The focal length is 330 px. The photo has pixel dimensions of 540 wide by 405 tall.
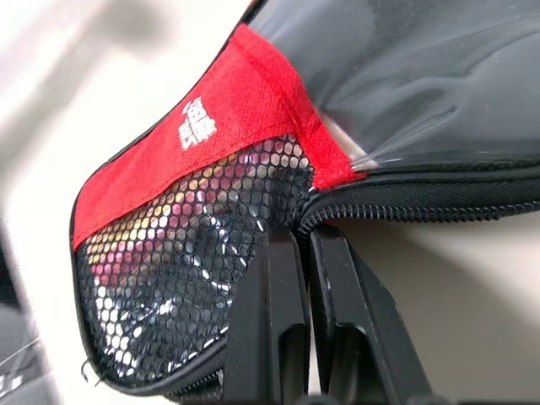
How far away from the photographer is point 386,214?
0.271ft

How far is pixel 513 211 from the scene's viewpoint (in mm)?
74

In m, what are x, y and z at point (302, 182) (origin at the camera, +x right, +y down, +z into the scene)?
(0.012, -0.005, 0.096)

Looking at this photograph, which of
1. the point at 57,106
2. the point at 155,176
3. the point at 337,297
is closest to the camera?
the point at 337,297

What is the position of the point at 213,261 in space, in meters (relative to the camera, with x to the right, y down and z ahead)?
(-0.015, 0.019, 0.105)

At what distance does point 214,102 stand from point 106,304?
8.4cm

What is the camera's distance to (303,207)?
9.3 cm

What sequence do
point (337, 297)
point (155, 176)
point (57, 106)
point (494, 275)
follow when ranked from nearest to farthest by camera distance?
point (337, 297) < point (494, 275) < point (155, 176) < point (57, 106)

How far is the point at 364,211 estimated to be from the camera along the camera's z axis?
0.282 feet

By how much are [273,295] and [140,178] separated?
8.7cm

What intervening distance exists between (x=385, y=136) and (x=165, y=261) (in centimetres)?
8.2

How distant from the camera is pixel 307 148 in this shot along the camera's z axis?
9.7 centimetres

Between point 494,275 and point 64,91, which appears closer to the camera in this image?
point 494,275

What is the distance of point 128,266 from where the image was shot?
123 mm

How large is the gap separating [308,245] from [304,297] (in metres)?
0.024

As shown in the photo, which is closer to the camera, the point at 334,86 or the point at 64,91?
the point at 334,86

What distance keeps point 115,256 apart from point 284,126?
8.1 cm

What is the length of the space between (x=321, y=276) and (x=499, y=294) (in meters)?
0.056

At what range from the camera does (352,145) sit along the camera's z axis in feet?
0.339

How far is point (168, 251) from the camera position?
11.5 cm

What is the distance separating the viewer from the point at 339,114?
108mm

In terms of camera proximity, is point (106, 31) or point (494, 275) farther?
point (106, 31)

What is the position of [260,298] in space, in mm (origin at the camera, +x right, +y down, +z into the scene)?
(0, 19, 66)
